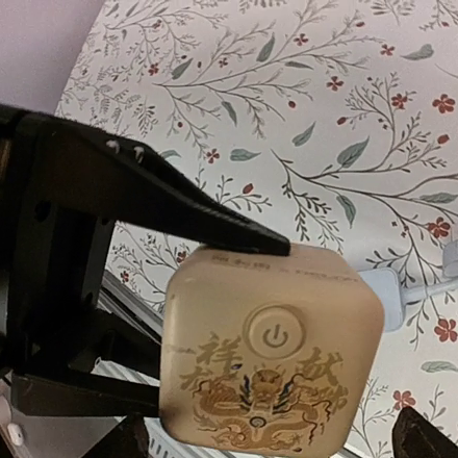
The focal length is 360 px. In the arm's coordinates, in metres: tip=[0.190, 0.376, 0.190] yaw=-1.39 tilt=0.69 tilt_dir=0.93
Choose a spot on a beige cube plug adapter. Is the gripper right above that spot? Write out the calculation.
Beige cube plug adapter: pixel (272, 337)
Going straight down, the gripper lands at: (270, 431)
Offset right in the picture ≈ 0.007 m
Offset up in the picture ≈ 0.031 m
Picture right, in the arm's axes = (cos(yaw), sin(yaw)) = (cos(-1.39), sin(-1.39)) = (0.180, -0.984)
Picture up, in the arm's axes = (-sin(yaw), cos(yaw)) = (0.984, 0.180)
Move = offset right × picture right + offset up × picture up = 0.007 × (0.180, -0.984) + 0.031 × (0.984, 0.180) = (0.032, -0.001) m
New position = tip + move = (0.190, 0.376) + (0.032, -0.001) = (0.222, 0.375) m
Distance to move = √(0.032² + (-0.001)²) = 0.032 m
Lined up (within 0.02 m)? 0.032 ≥ 0.02, so no
